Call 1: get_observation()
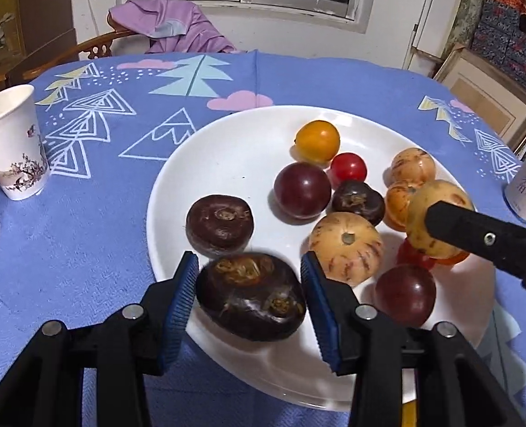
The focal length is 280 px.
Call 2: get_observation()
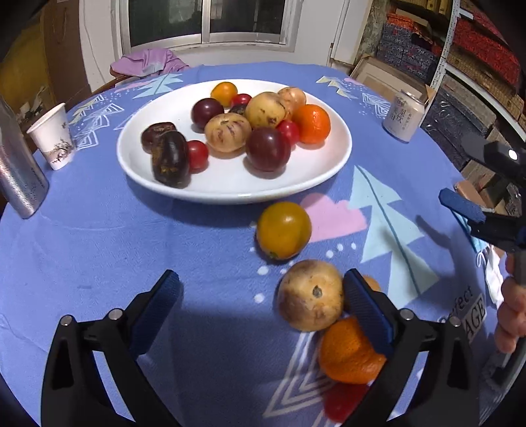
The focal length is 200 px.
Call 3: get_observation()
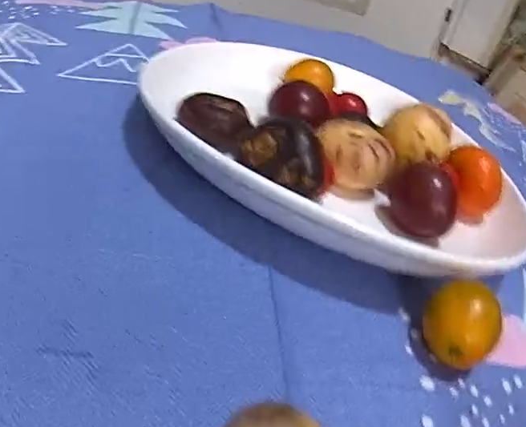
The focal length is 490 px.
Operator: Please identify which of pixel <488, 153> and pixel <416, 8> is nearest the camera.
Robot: pixel <488, 153>
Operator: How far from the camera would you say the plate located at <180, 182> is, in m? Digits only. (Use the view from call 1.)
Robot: 0.186
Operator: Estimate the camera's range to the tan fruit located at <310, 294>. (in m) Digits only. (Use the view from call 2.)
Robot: 0.103
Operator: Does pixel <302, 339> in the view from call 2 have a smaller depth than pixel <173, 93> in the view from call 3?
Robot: yes
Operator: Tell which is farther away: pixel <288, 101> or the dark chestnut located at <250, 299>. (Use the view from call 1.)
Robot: pixel <288, 101>
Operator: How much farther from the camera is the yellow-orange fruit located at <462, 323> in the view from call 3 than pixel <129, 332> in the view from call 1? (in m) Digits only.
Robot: 0.123
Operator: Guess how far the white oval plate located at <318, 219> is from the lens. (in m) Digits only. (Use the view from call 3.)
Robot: 0.196
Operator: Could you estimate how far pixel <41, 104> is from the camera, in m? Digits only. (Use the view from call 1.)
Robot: 0.271
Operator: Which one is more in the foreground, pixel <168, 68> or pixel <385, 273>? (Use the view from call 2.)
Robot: pixel <385, 273>
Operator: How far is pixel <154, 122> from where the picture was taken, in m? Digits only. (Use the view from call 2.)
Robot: 0.214
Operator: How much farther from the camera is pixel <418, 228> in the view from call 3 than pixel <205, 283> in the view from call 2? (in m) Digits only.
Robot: 0.119
